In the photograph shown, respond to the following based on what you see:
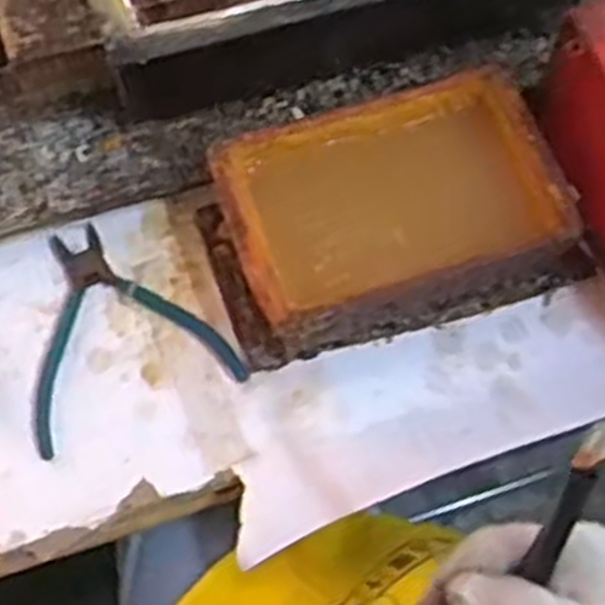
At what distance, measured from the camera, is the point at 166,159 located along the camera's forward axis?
2.310ft

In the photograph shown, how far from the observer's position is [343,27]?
2.393ft

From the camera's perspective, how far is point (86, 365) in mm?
644

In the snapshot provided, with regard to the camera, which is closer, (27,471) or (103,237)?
(27,471)

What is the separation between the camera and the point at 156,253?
0.68 m

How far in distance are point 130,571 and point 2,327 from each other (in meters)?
0.17

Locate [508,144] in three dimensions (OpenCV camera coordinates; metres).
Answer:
(0.133, -0.101, 0.651)

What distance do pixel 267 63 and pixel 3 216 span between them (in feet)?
0.69

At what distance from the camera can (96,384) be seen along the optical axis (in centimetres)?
63.9

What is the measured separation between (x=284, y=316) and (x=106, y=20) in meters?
0.22

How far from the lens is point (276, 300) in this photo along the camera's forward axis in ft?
1.96

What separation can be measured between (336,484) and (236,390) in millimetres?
89

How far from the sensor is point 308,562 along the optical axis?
62.9 centimetres

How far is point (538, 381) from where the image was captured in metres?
0.65

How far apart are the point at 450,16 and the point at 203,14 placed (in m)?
0.18

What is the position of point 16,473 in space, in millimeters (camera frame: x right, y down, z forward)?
(-167, 100, 613)

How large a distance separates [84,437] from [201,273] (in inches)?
5.05

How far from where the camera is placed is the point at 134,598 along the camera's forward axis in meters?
0.66

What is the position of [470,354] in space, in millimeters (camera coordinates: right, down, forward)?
(109, 34, 660)
